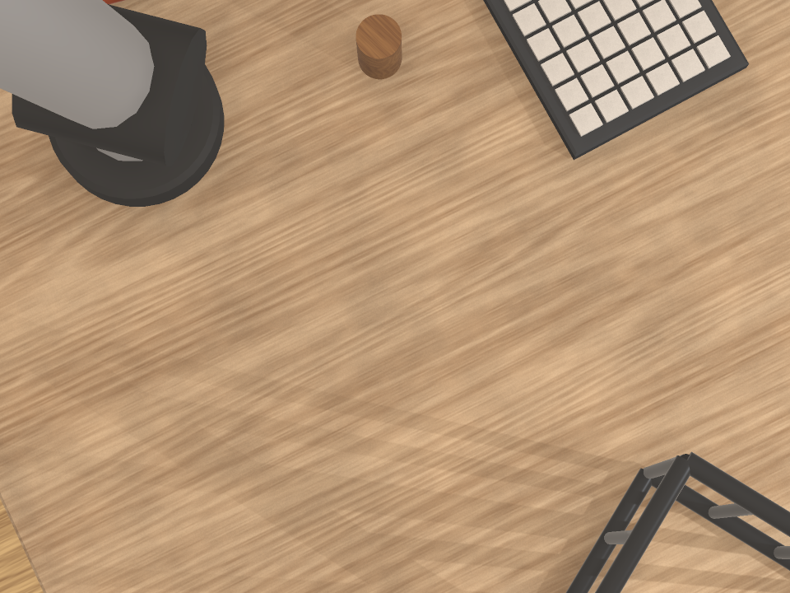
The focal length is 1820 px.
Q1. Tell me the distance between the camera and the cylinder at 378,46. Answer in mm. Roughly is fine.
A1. 1149

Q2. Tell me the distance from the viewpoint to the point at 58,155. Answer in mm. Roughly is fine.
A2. 1160

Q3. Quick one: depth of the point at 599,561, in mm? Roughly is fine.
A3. 1141

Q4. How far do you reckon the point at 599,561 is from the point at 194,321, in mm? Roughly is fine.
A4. 301

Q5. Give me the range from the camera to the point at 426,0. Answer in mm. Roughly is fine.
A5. 1206

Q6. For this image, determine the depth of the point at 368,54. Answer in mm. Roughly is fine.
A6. 1149

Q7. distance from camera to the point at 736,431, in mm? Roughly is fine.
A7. 1165

